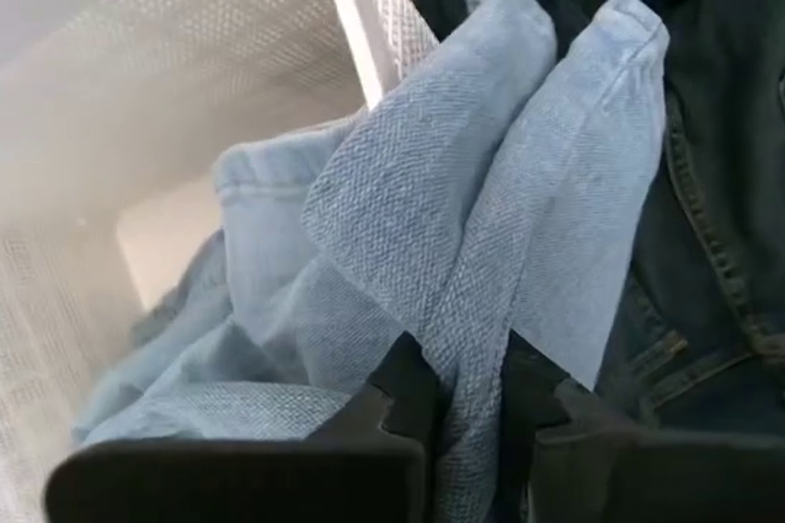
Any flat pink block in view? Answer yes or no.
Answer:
No.
Locate a dark denim garment and estimate the distance from the camera (centimeters).
Answer:
(742, 218), 28.6 cm
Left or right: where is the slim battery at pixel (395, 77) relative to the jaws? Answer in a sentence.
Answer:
There isn't a slim battery in this view.
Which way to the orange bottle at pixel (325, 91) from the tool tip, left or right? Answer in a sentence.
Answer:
The camera can't see the orange bottle from here.
